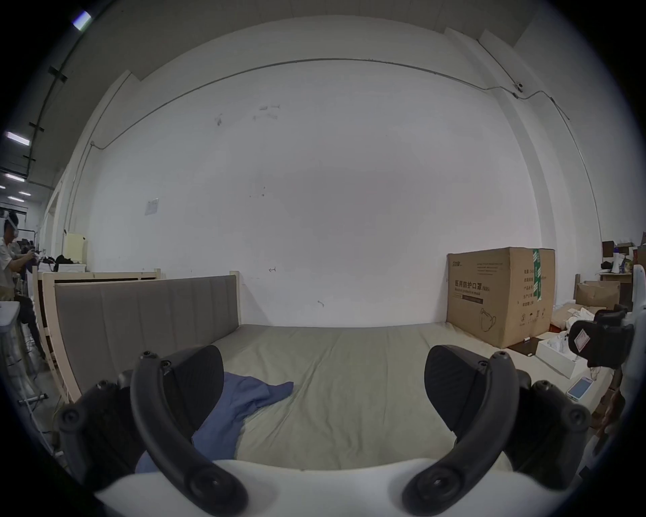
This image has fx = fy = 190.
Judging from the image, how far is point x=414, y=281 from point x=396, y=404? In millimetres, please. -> 935 mm or so.
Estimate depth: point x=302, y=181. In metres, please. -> Maybe 1.296 m.
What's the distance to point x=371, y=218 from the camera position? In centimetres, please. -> The depth is 125.2 cm.
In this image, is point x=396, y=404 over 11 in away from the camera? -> yes
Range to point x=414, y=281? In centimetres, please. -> 121.8 cm, roughly.
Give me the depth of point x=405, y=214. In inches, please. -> 48.7 in from the camera.
